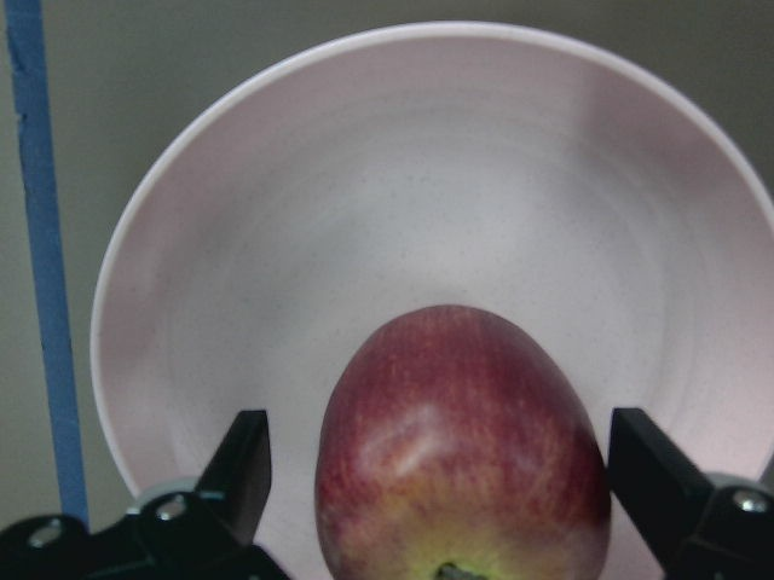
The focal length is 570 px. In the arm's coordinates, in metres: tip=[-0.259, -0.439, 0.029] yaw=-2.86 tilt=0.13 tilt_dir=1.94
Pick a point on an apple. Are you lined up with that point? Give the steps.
Apple: at (461, 465)
Where the gripper would land: (437, 425)
Gap right in the image ≈ 0.001 m
Gap up in the image ≈ 0.019 m (measured parallel to the ground, though from here the point appears below the landing spot)
Image right, in the arm's axes = (cos(yaw), sin(yaw)) = (cos(-2.86), sin(-2.86)) = (-0.961, -0.278)
Image up, in the arm's axes = (-sin(yaw), cos(yaw)) = (0.278, -0.961)
Move = gap right × image right + gap up × image up = 0.001 × (-0.961, -0.278) + 0.019 × (0.278, -0.961) = (0.004, -0.019) m
Target = tip + move = (-0.259, -0.439) + (0.004, -0.019) = (-0.255, -0.458) m
Distance to move = √(0.004² + (-0.019)²) = 0.019 m
Lined up (within 0.02 m)? 0.019 < 0.02, so yes
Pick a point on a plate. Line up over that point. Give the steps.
Plate: at (506, 169)
Where the gripper would land: (437, 425)
Gap right in the image ≈ 0.020 m
Gap up in the image ≈ 0.068 m
Image right, in the arm's axes = (cos(yaw), sin(yaw)) = (cos(-2.86), sin(-2.86)) = (-0.961, -0.278)
Image up, in the arm's axes = (-sin(yaw), cos(yaw)) = (0.278, -0.961)
Move = gap right × image right + gap up × image up = 0.020 × (-0.961, -0.278) + 0.068 × (0.278, -0.961) = (0.000, -0.071) m
Target = tip + move = (-0.259, -0.439) + (0.000, -0.071) = (-0.259, -0.510) m
Distance to move = √(0.000² + (-0.071)²) = 0.071 m
Lined up already (within 0.02 m)? 0.071 ≥ 0.02, so no
